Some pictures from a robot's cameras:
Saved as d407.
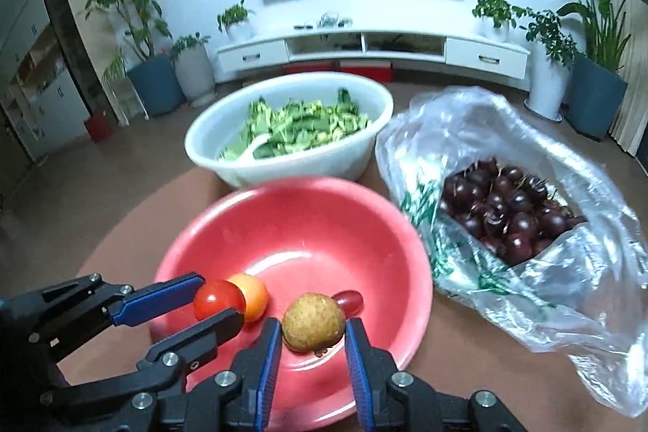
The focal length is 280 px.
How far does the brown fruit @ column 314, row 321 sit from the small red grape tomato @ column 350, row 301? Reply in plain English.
About 9.7 centimetres apart.
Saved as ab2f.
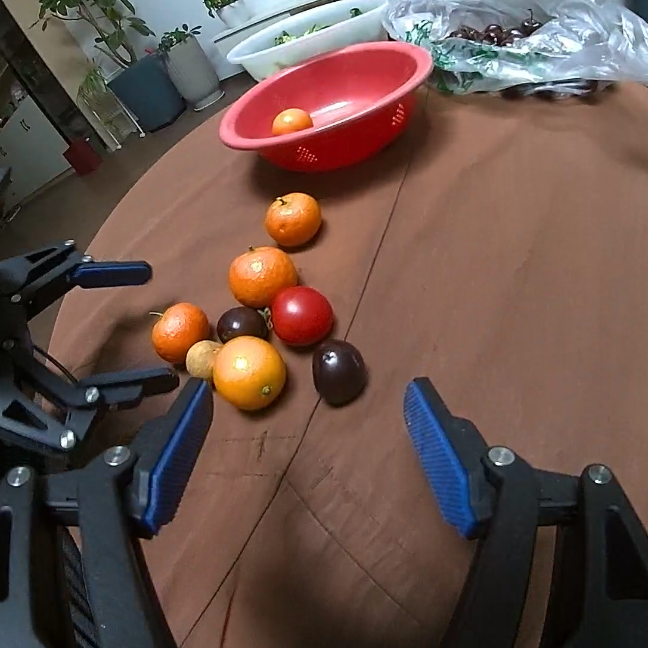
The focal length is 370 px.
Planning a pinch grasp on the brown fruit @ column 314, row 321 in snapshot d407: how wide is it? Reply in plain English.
I'd estimate 2.8 centimetres.
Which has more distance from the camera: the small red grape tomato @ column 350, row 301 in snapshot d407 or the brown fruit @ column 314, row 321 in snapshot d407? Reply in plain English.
It's the small red grape tomato.
